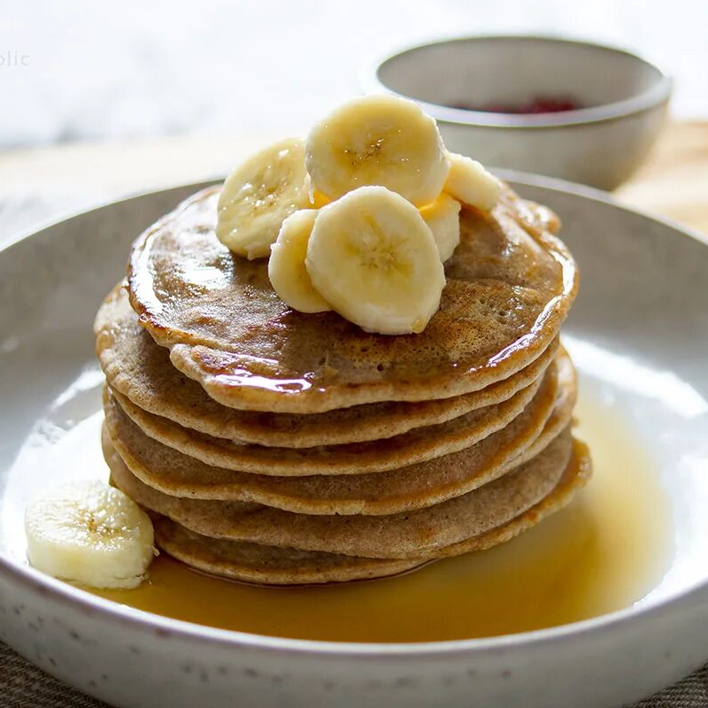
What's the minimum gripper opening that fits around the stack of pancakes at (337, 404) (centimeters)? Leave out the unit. 11.0
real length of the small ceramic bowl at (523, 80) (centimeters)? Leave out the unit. 11.2
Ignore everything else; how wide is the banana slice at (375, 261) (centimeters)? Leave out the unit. 2.9
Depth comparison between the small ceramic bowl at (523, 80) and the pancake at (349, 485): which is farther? small ceramic bowl
